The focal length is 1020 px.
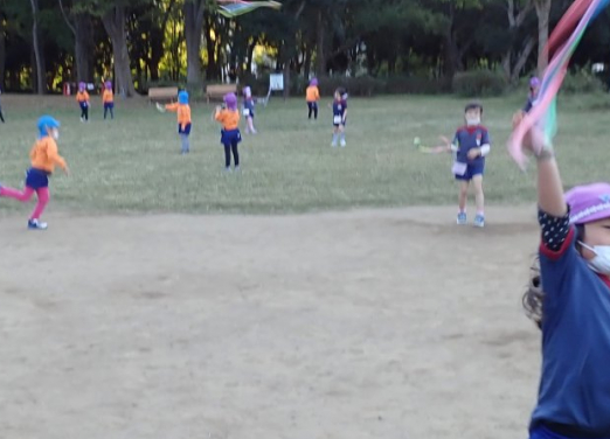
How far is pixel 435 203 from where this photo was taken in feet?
49.5

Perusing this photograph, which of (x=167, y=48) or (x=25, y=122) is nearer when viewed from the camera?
(x=25, y=122)

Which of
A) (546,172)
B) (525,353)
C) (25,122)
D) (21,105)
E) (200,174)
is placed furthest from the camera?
(21,105)

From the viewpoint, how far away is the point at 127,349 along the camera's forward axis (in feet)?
25.3

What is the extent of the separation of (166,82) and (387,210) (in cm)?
4416

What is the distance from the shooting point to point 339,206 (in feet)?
48.7

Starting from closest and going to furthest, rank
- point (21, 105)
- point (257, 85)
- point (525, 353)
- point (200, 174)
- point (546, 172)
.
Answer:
point (546, 172)
point (525, 353)
point (200, 174)
point (21, 105)
point (257, 85)

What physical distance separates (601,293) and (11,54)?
211ft

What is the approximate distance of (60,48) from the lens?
63266mm

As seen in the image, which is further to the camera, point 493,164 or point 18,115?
point 18,115

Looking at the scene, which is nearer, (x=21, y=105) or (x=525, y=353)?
(x=525, y=353)

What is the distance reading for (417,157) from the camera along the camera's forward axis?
21.7m

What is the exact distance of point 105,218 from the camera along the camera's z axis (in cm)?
1403

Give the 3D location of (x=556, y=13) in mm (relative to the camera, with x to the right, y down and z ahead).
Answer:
(14156, -11616, 57972)

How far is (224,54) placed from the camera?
63.3 m

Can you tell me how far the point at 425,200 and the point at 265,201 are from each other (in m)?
2.41

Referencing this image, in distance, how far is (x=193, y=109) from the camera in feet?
141

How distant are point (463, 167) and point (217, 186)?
5.38 m

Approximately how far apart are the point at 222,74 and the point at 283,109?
2062 centimetres

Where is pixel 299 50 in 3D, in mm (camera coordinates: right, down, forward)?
(-337, -10193, 61524)

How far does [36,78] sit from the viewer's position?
193 feet

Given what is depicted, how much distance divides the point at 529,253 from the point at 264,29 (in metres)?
46.6

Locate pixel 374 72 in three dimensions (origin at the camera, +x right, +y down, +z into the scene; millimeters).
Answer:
(4248, -9010, 62772)
